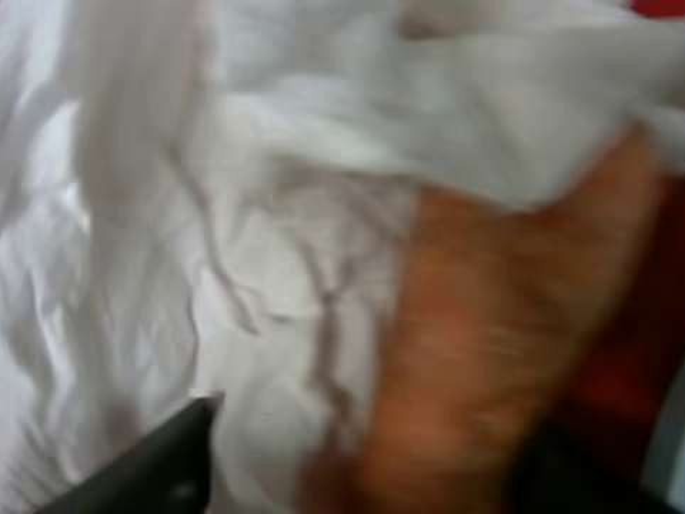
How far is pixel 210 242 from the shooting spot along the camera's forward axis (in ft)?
0.321

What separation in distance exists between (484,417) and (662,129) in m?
0.065

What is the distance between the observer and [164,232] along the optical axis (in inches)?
3.96

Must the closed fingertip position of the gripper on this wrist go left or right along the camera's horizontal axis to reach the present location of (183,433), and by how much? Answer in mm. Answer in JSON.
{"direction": "left", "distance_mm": 30}

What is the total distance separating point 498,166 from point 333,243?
1.36 inches

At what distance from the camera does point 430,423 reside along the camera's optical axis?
7.7 centimetres

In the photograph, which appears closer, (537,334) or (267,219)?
(537,334)

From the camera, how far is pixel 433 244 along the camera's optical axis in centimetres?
8.0

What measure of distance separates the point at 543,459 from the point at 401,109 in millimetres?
68

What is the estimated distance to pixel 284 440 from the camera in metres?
0.089

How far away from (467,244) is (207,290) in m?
0.053

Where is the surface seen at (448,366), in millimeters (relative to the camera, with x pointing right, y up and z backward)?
(18, -18, -77)

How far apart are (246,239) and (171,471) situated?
0.044 m

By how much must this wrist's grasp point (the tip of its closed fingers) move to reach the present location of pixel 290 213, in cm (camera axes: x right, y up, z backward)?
(-1.4, 4.3, 0.0)

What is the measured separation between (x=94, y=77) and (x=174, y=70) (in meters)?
0.017

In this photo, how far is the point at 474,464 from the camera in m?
0.076

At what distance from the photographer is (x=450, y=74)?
9.3cm

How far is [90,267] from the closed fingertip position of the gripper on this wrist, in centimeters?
6.4

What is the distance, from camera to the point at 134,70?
105 millimetres

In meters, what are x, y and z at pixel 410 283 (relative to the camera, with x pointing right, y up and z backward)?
(0.012, -0.005, -0.082)

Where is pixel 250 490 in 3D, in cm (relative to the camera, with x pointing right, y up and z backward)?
(-1.8, -4.5, -8.9)

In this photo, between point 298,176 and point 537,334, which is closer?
point 537,334

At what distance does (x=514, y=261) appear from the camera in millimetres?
77
